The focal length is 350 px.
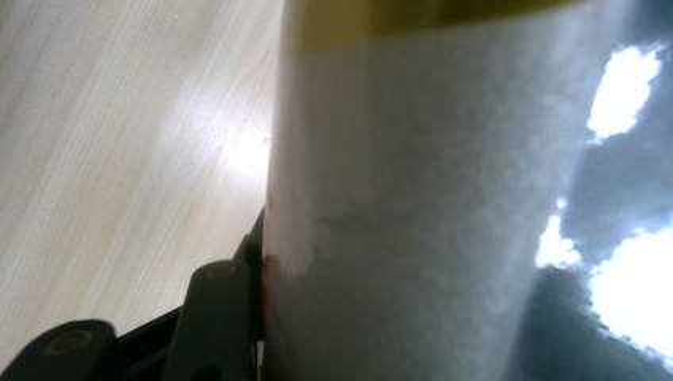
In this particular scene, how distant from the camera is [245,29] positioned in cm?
25.7

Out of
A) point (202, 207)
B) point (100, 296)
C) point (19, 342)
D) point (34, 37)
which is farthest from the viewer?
point (202, 207)

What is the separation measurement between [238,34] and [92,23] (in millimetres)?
114

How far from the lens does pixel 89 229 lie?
0.193 meters

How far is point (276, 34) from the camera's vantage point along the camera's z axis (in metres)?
0.302

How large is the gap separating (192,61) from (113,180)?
88 mm

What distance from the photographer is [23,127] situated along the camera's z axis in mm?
142

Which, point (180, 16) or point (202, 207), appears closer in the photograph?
point (180, 16)

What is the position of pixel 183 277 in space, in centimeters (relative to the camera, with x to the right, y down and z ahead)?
(-13.8, 7.9, 31.2)

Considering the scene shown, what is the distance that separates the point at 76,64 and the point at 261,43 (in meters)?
0.156

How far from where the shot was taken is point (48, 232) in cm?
17.1

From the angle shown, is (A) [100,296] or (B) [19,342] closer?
(B) [19,342]

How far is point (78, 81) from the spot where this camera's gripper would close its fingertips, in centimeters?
14.5

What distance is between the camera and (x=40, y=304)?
0.598 feet

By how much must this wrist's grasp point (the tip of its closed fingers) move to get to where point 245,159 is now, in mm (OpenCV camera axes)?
(-97, -37, 225)

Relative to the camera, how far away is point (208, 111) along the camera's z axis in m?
0.254

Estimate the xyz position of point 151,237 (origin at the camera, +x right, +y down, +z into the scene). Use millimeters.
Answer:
(-133, 34, 247)

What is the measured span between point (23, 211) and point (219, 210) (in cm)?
17.5

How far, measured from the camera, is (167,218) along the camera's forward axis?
0.257m

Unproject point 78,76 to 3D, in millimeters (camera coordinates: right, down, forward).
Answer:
(-117, -51, 155)

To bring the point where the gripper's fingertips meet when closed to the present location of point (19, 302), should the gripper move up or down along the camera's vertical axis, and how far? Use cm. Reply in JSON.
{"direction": "down", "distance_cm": 4.9}

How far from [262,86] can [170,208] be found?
13.5cm

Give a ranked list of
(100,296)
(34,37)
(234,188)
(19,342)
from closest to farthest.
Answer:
(34,37)
(19,342)
(100,296)
(234,188)

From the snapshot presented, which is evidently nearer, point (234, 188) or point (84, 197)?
point (84, 197)

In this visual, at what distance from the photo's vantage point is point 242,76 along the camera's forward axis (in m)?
0.277
